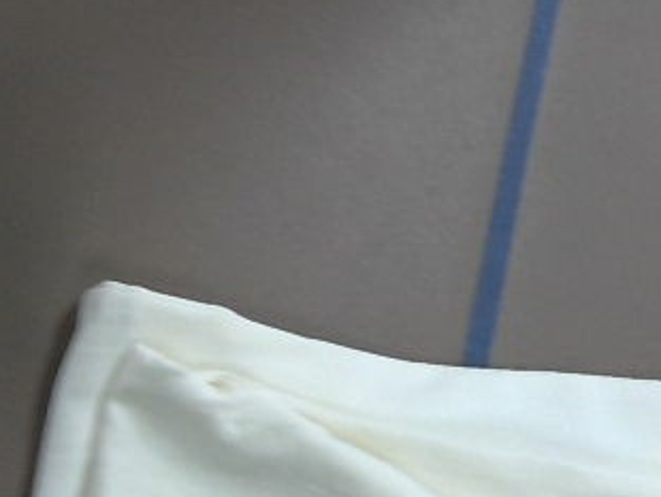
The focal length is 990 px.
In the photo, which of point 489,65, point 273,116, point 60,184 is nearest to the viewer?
point 60,184

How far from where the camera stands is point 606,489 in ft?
1.076

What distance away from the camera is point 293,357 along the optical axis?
0.979 ft

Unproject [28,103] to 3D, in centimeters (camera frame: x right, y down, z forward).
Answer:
(-8.9, -4.3, 29.0)

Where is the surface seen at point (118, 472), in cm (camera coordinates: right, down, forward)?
(-5.8, 6.1, 26.8)

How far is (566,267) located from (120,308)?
0.158 meters

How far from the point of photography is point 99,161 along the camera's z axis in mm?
294

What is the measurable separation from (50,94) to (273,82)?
0.238 feet

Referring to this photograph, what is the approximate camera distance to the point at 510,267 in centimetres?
34.0

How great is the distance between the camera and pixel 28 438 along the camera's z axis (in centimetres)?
26.4

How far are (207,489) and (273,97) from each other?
127mm

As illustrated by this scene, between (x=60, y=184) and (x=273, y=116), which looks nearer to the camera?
(x=60, y=184)

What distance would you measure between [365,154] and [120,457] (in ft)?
0.418

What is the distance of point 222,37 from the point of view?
322 millimetres

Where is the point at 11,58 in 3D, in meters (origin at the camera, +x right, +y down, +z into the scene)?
(-0.095, -0.057, 0.292)

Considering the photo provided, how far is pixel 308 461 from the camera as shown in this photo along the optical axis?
11.45 inches

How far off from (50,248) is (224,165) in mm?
61

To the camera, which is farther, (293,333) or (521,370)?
(521,370)

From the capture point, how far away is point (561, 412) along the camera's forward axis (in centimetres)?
33.1

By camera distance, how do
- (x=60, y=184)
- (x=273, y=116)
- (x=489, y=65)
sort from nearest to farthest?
1. (x=60, y=184)
2. (x=273, y=116)
3. (x=489, y=65)

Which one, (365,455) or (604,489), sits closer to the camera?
(365,455)

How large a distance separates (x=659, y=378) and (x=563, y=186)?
75mm

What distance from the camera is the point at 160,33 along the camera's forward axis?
31.4cm
